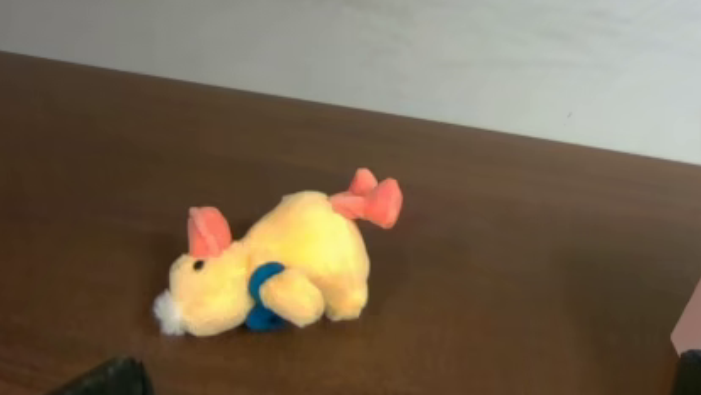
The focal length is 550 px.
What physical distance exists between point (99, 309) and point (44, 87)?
1.149 ft

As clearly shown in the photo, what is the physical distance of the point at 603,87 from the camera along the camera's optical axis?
556mm

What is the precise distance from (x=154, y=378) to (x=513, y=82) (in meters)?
0.444

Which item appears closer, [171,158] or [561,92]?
[171,158]

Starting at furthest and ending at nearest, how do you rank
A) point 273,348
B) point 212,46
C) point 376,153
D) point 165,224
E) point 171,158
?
point 212,46
point 376,153
point 171,158
point 165,224
point 273,348

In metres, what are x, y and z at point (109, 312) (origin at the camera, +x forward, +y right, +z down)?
(0.336, -0.138, 0.066)

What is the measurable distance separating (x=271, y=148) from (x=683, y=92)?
43.0 cm

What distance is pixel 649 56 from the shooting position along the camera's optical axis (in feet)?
1.741

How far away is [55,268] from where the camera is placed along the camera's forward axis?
364 mm

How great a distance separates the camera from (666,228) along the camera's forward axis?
0.461m

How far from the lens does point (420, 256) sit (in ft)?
1.318

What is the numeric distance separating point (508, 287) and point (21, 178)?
1.228 feet

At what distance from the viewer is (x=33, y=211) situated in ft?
1.360

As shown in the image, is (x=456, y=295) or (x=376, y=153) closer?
(x=456, y=295)

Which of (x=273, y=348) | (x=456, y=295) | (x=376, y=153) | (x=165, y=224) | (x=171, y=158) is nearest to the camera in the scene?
(x=273, y=348)

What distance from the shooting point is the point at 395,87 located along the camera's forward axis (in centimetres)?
59.8

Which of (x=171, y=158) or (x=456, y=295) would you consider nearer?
(x=456, y=295)

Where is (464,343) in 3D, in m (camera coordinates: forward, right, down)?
(0.332, 0.070, 0.089)

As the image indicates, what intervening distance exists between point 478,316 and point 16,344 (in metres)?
0.261

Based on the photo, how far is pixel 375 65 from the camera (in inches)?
23.24

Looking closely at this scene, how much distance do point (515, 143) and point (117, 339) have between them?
16.76 inches

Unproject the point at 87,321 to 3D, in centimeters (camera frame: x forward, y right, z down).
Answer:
(32.9, -14.7, 6.9)

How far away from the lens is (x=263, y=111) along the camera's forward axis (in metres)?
0.593
